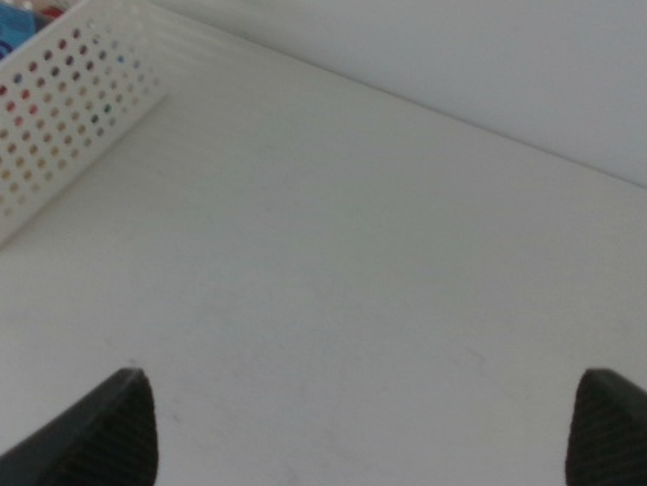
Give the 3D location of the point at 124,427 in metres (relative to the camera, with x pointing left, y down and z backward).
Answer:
(0.030, 0.027, -0.102)

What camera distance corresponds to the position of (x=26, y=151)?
21.47 inches

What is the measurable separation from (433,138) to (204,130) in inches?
8.39

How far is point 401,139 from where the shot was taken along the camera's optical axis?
24.33 inches

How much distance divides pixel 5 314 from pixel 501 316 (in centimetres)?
38.1

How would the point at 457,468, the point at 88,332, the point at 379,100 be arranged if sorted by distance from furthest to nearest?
the point at 379,100 > the point at 88,332 > the point at 457,468

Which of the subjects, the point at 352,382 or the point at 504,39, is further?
the point at 504,39

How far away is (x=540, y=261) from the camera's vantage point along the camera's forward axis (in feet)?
1.773

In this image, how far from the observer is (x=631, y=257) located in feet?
1.774

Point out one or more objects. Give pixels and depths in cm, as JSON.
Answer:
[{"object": "dustbin", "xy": [23, 133], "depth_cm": 53.3}]

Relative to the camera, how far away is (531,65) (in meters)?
0.555

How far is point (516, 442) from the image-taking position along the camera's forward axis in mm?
454

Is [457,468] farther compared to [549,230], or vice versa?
[549,230]

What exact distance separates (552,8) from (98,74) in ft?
1.198

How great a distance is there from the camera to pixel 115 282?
54.4 centimetres

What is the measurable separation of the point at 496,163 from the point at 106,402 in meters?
0.537

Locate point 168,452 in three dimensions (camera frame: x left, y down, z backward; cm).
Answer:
(10.4, 13.9, -45.9)

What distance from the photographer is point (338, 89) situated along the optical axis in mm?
661
